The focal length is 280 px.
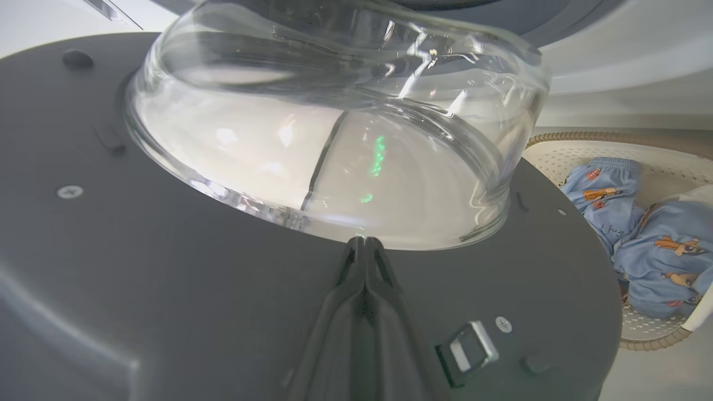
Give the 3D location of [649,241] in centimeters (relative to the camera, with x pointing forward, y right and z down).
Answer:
(33.4, 37.5, 5.1)

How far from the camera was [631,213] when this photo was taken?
0.341m

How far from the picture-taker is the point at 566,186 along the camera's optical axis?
17.85 inches

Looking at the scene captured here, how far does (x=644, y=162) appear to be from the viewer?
35.5cm

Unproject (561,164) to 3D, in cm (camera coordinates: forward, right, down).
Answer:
(43.8, 33.3, -6.0)

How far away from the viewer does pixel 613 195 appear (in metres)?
0.367

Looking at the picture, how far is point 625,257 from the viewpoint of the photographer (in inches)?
14.11

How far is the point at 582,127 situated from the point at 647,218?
0.462 ft

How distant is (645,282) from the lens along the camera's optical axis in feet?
1.111

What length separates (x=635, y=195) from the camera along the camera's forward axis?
348 millimetres

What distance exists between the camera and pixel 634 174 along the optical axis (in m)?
0.362

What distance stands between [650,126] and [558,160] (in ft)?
0.456

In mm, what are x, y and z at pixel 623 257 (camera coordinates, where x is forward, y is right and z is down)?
(359, 363, 76)

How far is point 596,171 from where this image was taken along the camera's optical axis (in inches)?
16.00
